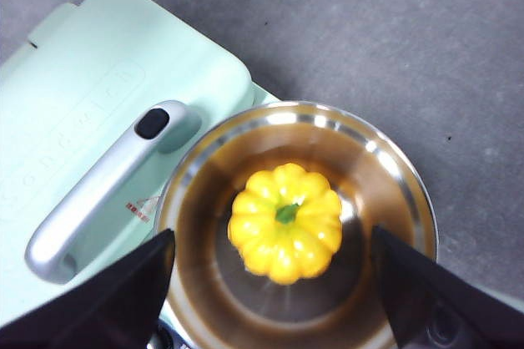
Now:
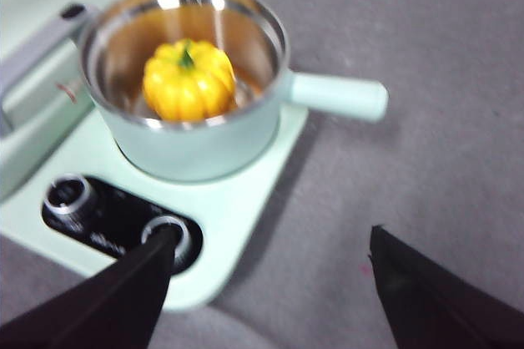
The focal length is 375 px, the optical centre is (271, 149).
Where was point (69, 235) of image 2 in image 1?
out of view
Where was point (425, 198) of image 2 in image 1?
out of view
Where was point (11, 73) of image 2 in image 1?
[73, 222]
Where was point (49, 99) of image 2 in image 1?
[118, 226]
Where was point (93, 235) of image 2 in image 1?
out of view
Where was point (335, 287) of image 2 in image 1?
out of view
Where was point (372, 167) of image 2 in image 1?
hidden
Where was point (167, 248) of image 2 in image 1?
on the gripper
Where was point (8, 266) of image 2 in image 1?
out of view
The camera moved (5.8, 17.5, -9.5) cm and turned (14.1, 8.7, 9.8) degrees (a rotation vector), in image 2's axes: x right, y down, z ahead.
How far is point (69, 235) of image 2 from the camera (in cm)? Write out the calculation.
In image 1: out of view, so can't triangulate
Depth ≈ 28.8 cm
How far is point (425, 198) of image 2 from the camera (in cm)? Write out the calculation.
In image 1: out of view, so can't triangulate
Depth ≈ 38.6 cm
